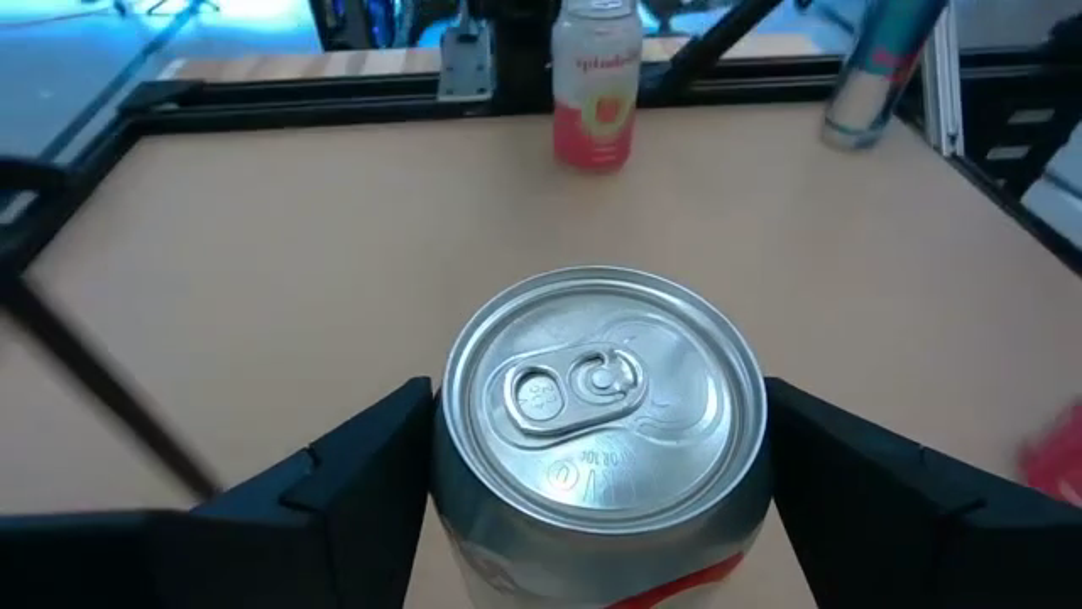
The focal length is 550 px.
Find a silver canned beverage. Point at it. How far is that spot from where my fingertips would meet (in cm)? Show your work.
Where the fingertips would meet: pixel (597, 407), depth: about 11.0 cm
Silver canned beverage: pixel (590, 406), depth: about 9.1 cm
Forward = object depth - fingertip depth = 9.1 - 11.0 = -1.9 cm
Right of the fingertips: about -0.3 cm
Down from the fingertips: about -0.3 cm
Distance = sqrt(forward^2 + right^2 + down^2) = sqrt((-1.9)^2 + (-0.3)^2 + (-0.3)^2) = 1.9 cm
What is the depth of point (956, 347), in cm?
34.3
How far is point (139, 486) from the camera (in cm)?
27.8
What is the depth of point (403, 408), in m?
0.091
